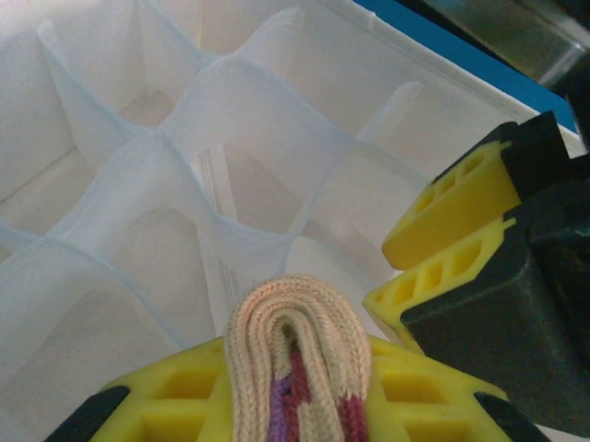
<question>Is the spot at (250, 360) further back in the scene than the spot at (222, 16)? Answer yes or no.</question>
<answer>no</answer>
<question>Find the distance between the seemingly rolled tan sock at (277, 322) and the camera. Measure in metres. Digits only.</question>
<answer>0.068</answer>
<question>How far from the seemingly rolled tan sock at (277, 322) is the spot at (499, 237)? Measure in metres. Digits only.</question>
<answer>0.058</answer>
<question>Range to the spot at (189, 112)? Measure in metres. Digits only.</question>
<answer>0.175</answer>
